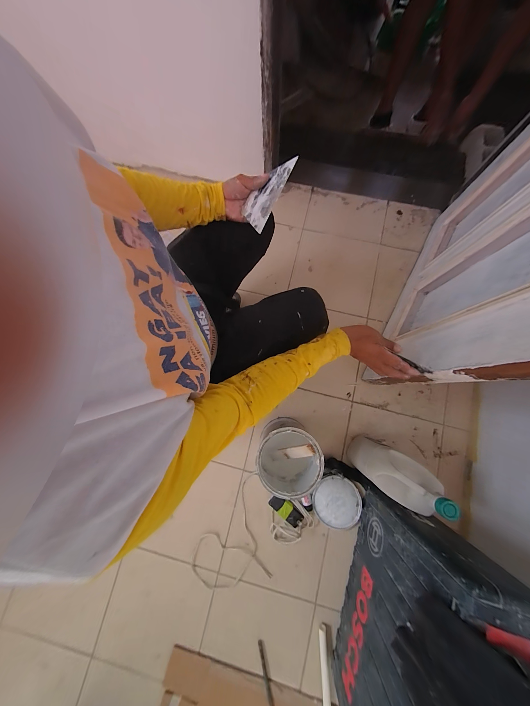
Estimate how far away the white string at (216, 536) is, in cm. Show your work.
Edge pixels: (255, 472), (209, 589)
Physical span ≈ 39.8 cm
Span in the image = √((255 - 209)² + (589 - 472)²) = 126 px
Focal length ≈ 220 px
Distance = focal length · physical span / span in the image = 220 · 39.8 / 126 = 69.5 cm
